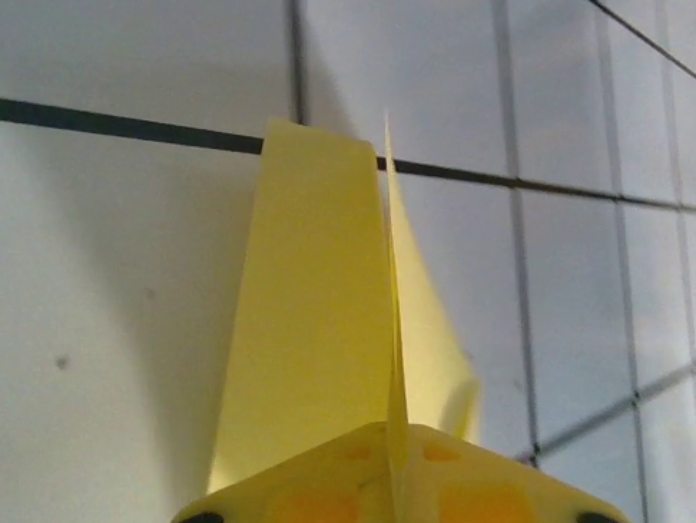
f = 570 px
Input: If you measured from the camera, would the spot at (237, 404) or the spot at (556, 139) be closer?
Output: The spot at (237, 404).
Input: If you measured from the camera, would the spot at (393, 15) or the spot at (659, 370) be closer?
Output: The spot at (393, 15).
Input: How far into the scene is the spot at (189, 480), counting from the camera? No need to be exact.
Output: 0.12 meters.
Input: camera to the spot at (199, 434) distance pls
No need to be exact.
Output: 0.12 meters.
Input: Tell me the distance from the camera to the spot at (109, 288). No need to be exact.
Output: 0.11 meters.
Input: Estimate the true distance between the spot at (189, 480) and the spot at (556, 139). No need to be exact.
Output: 0.19 meters.
